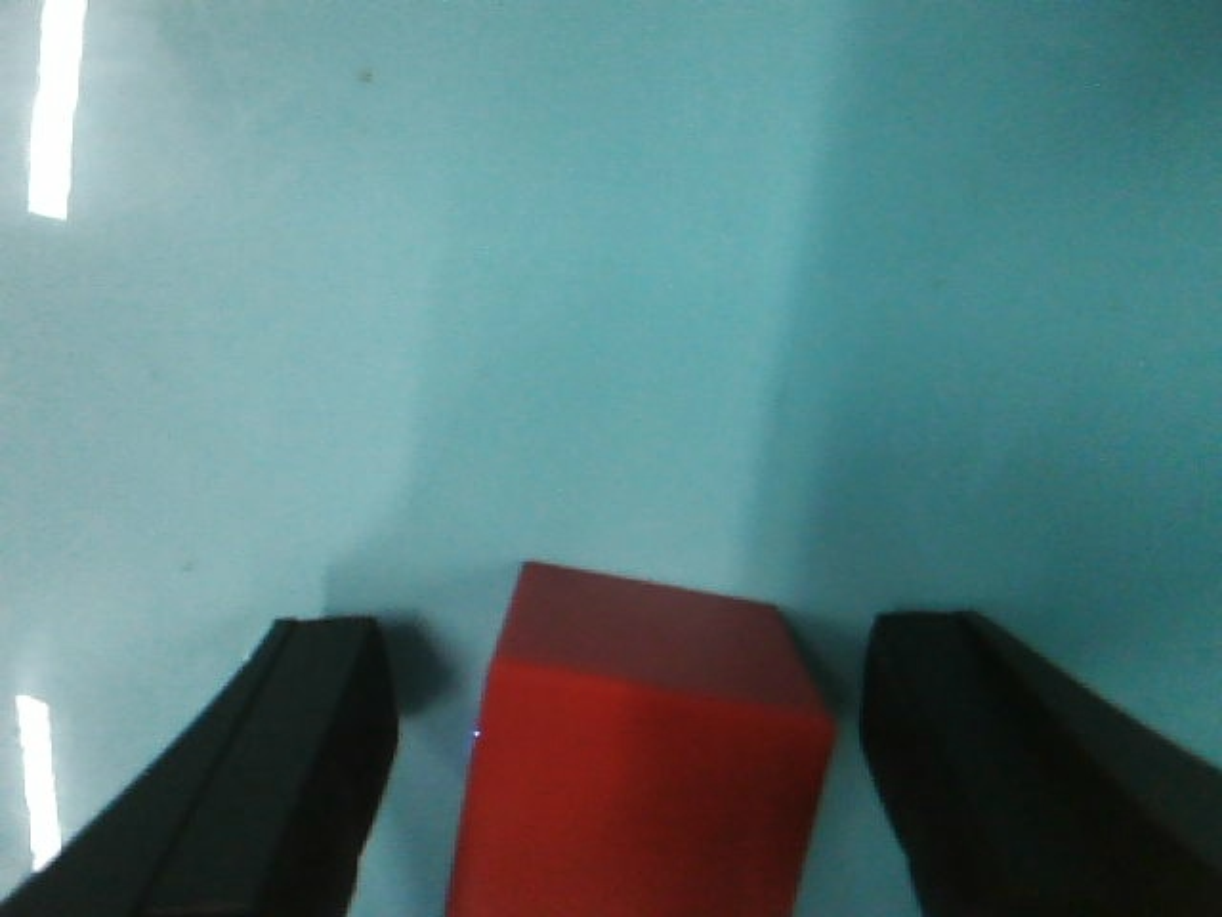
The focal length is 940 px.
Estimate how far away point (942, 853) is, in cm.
9.1
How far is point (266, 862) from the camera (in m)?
0.07
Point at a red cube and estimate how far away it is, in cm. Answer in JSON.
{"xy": [655, 734], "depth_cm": 9.9}
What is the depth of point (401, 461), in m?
0.13
